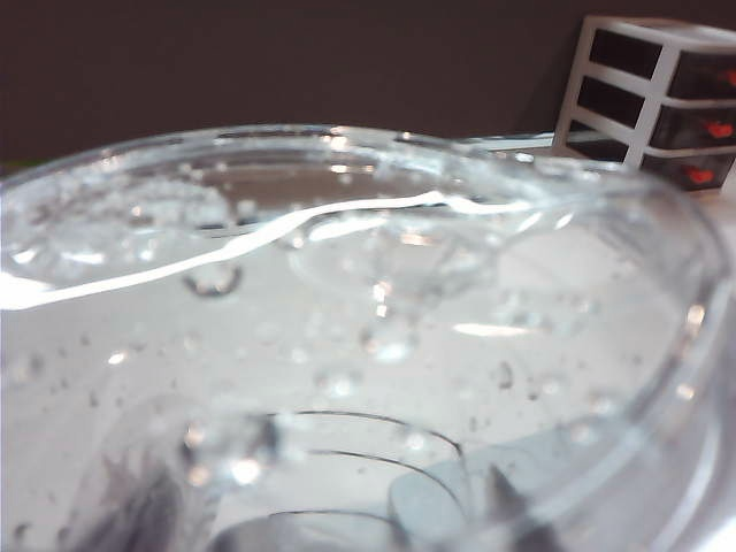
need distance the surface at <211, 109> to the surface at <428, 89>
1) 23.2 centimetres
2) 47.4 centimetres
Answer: 1) 23.2 centimetres
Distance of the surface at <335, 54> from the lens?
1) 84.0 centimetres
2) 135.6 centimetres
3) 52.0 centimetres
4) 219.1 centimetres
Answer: 3) 52.0 centimetres
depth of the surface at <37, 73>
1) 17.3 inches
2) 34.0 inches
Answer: 1) 17.3 inches
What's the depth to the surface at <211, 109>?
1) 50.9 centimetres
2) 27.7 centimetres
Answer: 1) 50.9 centimetres
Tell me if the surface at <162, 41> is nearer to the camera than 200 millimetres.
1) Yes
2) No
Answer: 2) No
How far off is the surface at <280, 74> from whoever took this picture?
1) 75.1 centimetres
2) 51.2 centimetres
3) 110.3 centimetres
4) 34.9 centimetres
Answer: 2) 51.2 centimetres
